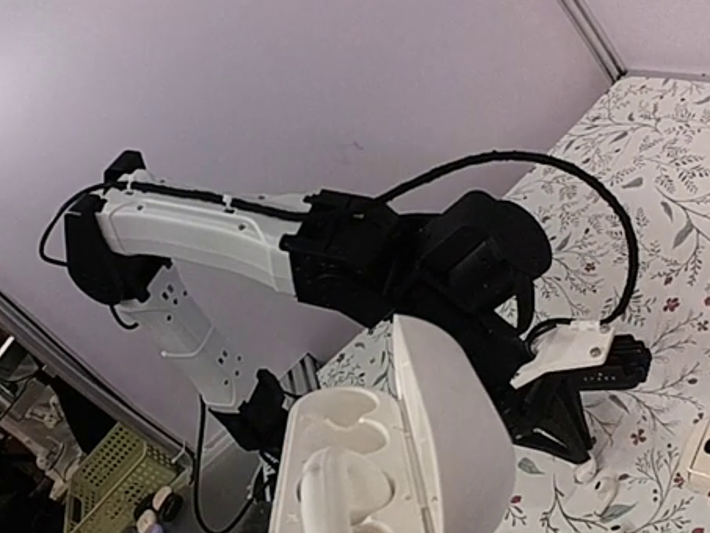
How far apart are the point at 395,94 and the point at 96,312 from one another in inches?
22.88

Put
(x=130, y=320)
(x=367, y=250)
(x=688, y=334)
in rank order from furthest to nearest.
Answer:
(x=130, y=320)
(x=688, y=334)
(x=367, y=250)

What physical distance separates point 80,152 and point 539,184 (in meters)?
0.68

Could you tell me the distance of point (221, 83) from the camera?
2.354ft

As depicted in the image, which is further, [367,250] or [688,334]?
[688,334]

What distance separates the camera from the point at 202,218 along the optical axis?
387 mm

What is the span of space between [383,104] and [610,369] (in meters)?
0.57

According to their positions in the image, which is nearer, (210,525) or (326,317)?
(210,525)

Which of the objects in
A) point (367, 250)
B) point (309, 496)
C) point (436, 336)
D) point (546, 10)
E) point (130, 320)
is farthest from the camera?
point (546, 10)

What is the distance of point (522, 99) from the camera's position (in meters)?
0.82

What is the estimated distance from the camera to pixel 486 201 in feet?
1.10

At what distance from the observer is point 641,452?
368 mm

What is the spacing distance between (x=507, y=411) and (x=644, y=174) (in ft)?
1.31

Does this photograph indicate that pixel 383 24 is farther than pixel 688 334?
Yes

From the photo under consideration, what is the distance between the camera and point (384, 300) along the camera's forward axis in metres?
0.36

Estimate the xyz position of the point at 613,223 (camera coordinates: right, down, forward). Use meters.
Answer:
(0.303, -0.049, 0.576)

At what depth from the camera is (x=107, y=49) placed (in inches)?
26.03

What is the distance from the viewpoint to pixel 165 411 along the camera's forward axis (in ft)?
2.85

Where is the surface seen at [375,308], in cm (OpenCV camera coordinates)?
(1.4, 2.8, 36.7)

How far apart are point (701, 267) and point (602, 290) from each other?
0.11 metres

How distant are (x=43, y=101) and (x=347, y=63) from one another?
0.46 m

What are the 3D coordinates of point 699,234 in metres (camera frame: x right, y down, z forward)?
(0.350, -0.030, 0.465)

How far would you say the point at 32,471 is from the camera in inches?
143.78
